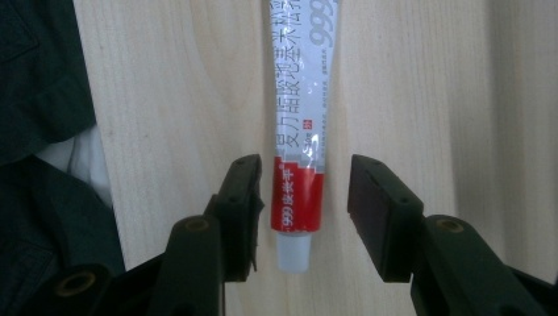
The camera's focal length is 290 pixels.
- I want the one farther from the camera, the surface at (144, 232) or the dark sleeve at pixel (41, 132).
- Probably the dark sleeve at pixel (41, 132).
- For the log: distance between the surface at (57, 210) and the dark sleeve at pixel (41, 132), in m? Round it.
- About 0.05 meters.
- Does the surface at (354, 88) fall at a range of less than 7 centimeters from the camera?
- No
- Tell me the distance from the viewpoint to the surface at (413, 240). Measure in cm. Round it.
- Roughly 7 centimeters from the viewpoint.
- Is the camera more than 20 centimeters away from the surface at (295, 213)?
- No
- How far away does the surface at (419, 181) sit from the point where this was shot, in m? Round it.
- 0.14 meters, roughly.
